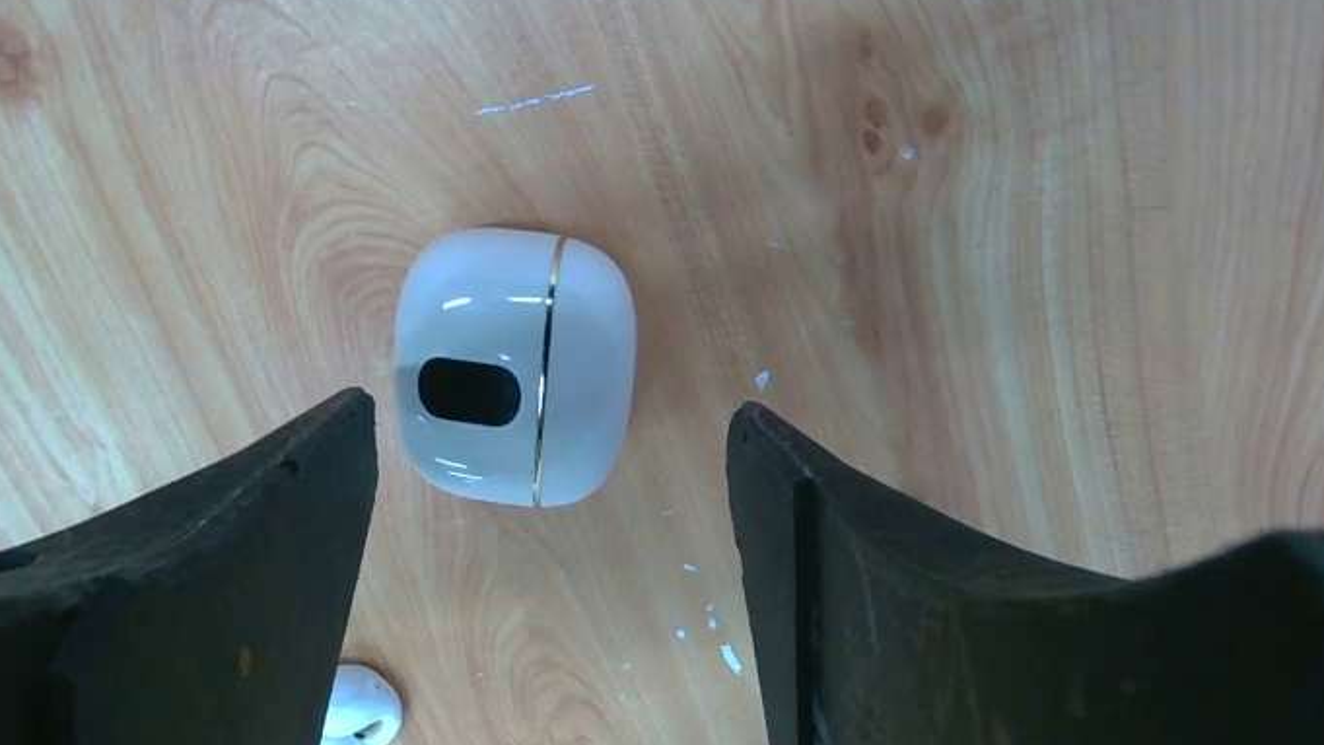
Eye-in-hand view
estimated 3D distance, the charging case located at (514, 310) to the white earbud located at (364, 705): 12.6 centimetres
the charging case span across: 3.6 centimetres
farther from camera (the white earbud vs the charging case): the white earbud
